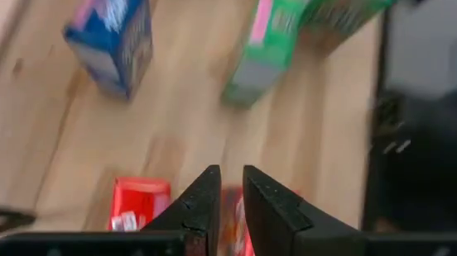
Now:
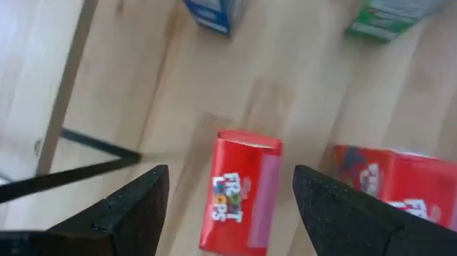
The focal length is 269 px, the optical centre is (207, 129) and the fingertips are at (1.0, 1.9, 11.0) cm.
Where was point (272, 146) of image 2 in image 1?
[163, 187]
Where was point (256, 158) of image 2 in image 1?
[150, 198]
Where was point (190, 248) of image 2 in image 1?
out of view
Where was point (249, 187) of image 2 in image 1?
[144, 222]
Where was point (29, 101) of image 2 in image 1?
out of view
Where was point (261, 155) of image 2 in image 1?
[154, 195]
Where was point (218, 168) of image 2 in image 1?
[117, 209]
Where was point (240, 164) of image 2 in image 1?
[136, 204]
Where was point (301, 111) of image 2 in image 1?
[192, 160]
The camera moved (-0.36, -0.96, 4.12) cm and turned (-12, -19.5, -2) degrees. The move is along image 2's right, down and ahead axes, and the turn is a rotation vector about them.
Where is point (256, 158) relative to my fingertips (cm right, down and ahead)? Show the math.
Same point in image 1: (150, 198)
Lens distortion: small
With the camera's turn undone = (150, 198) rotated by (12, 19.5, 2) degrees = (242, 139)
Parallax in y = 139 - 158 = -19 px
Pixels from centre = 139 - 129 = 10 px
Depth = (focal length * move down - pixels from centre * move ahead) / parallax = (269 * (-0.96) - 10 * 4.12) / (-19) = (-258.24 - 41.2) / (-19) = -299.44 / (-19) = 15.8 cm
Right of the camera = (x - centre x) * depth / focal length = (256 - 207) * 15.8 / 269 = 2.9 cm
Down from the camera = (y - centre y) * depth / focal length = (158 - 129) * 15.8 / 269 = 1.7 cm
From the fingertips = (right, down, depth) - fingertips = (2.9, 1.7, 15.8) - (1.0, 1.9, 11.0) = (1.9, -0.2, 4.8) cm
Between the fingers? no
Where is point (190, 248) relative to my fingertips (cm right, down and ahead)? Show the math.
Same point in image 1: out of view, so can't triangulate
Depth ≈ 28.9 cm
Right of the camera = (x - centre x) * depth / focal length = (190 - 207) * 28.9 / 269 = -1.8 cm
Down from the camera = (y - centre y) * depth / focal length = (248 - 129) * 28.9 / 269 = 12.8 cm
From the fingertips = (right, down, depth) - fingertips = (-1.8, 12.8, 28.9) - (1.0, 1.9, 11.0) = (-2.8, 10.9, 17.9) cm
Between the fingers? no
